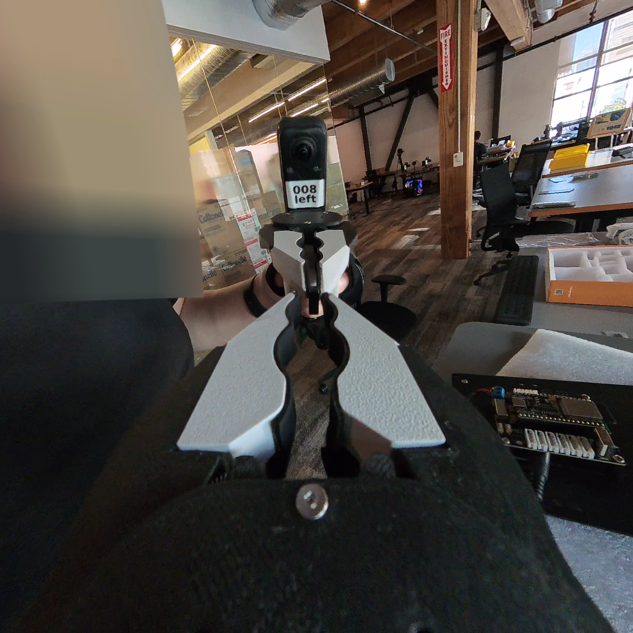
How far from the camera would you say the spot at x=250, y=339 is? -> About 9.9 cm from the camera.
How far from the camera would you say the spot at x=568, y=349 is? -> About 29.4 cm from the camera.
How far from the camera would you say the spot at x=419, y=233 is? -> About 457.2 cm from the camera.
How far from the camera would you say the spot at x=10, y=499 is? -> About 18.5 cm from the camera.
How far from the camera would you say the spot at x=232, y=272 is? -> About 247.8 cm from the camera.
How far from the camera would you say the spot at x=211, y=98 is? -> About 221.6 cm from the camera.
